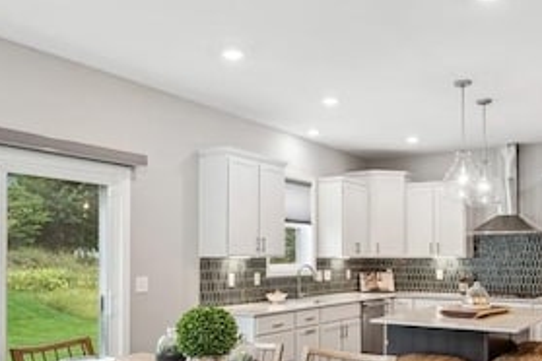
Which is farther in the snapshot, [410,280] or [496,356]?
[410,280]

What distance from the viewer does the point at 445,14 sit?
3.59 metres

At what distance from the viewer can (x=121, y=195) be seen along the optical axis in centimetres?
468

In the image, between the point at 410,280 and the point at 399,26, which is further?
the point at 410,280

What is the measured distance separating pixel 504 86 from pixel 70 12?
3249 millimetres

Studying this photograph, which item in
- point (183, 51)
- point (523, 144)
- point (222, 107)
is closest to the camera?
point (183, 51)

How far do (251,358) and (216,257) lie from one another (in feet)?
9.62

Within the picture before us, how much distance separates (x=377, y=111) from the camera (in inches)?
230

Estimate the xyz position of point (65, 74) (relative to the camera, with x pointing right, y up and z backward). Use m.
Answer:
(-1.40, 0.70, -4.39)

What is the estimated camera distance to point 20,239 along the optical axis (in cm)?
408

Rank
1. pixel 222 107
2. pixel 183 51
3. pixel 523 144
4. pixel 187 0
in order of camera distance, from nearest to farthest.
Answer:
1. pixel 187 0
2. pixel 183 51
3. pixel 222 107
4. pixel 523 144

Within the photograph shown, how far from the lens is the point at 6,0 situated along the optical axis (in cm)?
349

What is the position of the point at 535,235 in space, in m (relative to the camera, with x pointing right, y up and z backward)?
(3.09, -0.66, -7.10)

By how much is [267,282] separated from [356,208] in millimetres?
1669

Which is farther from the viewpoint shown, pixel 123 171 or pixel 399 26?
pixel 123 171

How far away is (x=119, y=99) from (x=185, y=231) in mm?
1205

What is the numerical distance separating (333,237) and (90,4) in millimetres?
4325

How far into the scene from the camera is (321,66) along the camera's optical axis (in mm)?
4565

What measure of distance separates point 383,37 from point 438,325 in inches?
77.6

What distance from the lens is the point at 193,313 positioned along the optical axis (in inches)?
103

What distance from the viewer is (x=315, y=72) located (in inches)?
185

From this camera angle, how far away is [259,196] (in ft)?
18.7

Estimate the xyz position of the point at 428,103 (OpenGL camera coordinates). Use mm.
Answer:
(1391, 653, -5543)
